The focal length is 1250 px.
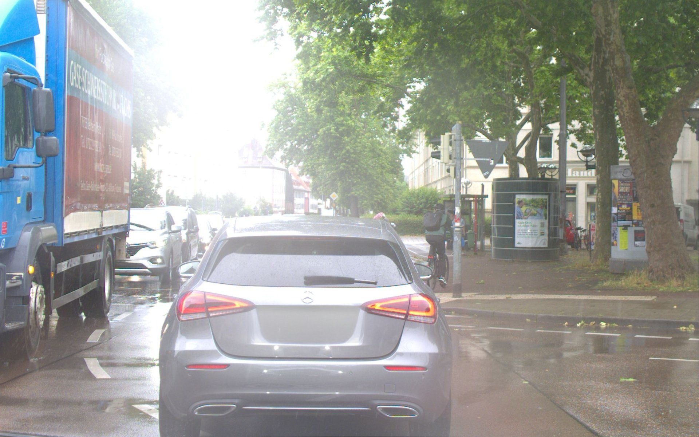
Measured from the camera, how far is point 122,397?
6.82m

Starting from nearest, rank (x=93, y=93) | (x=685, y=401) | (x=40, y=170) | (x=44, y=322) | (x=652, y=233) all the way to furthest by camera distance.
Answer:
(x=685, y=401)
(x=40, y=170)
(x=44, y=322)
(x=93, y=93)
(x=652, y=233)

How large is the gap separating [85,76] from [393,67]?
35914 millimetres

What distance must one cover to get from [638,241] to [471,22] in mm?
12296

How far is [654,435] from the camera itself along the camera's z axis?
334 inches

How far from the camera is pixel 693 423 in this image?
30.0 ft

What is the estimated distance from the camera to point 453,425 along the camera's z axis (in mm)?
6925

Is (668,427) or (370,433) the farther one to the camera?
(668,427)

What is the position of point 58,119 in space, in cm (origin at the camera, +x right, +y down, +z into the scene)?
(-258, -84, 1114)

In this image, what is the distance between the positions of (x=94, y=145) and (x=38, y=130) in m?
1.24

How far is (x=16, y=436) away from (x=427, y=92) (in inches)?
1724

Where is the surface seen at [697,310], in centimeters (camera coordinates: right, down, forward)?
(581, 158, 2069)

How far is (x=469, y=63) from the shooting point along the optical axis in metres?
43.5

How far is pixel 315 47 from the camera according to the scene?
50.1 meters

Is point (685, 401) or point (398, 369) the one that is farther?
point (685, 401)

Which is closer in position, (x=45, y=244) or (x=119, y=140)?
(x=45, y=244)

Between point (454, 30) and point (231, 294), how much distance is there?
35126mm

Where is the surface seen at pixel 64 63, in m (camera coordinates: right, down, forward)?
(-2.97, -1.58, 13.12)

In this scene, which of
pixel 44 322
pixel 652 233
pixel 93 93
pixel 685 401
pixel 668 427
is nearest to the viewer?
pixel 668 427

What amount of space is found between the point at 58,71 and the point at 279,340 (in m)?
7.10

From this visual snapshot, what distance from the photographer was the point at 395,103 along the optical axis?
52.9 metres

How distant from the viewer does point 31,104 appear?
13007 millimetres

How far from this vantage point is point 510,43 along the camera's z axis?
152ft
